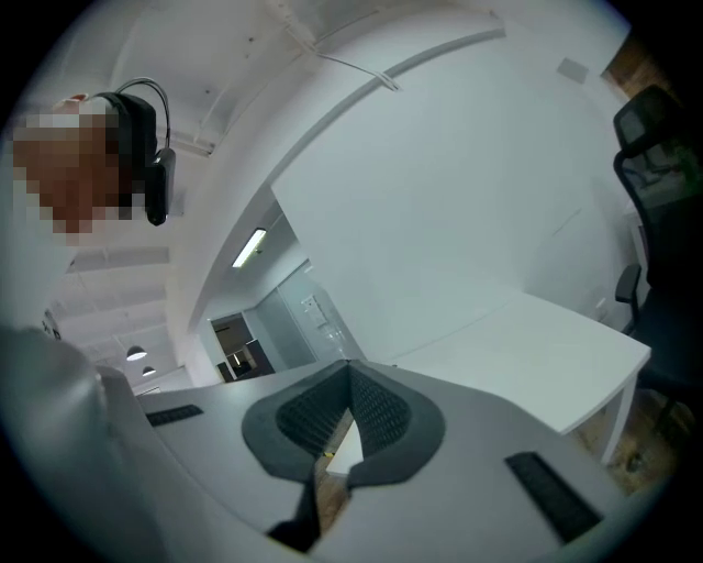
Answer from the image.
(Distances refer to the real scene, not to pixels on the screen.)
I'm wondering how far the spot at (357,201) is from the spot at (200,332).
4.604 metres
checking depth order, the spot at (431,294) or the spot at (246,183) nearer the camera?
The spot at (431,294)
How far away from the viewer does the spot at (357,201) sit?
0.835 metres
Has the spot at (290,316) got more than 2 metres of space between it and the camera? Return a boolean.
True
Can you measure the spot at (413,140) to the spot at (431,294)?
0.780 metres
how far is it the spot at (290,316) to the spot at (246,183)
3.583 metres
